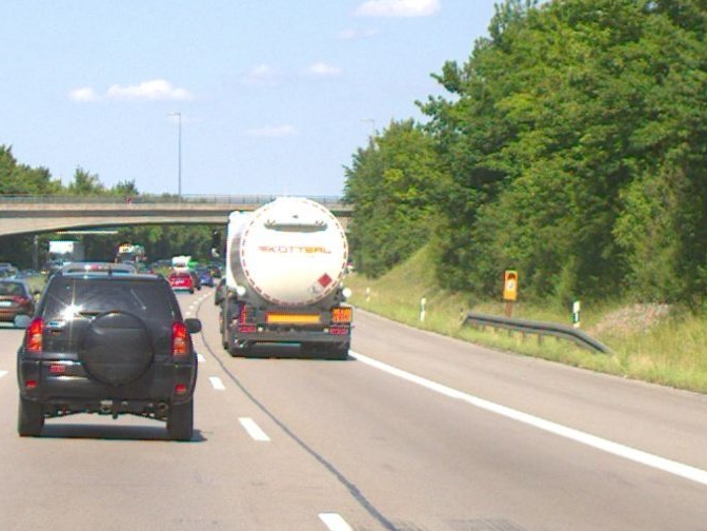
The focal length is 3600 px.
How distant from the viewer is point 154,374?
3406 centimetres

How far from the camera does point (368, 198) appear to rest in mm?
75122

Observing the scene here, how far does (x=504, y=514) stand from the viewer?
24.0 metres

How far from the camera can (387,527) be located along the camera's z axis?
2239 centimetres

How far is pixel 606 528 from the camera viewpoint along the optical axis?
75.4 ft

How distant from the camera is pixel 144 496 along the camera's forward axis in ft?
80.9

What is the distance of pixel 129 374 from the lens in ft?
111
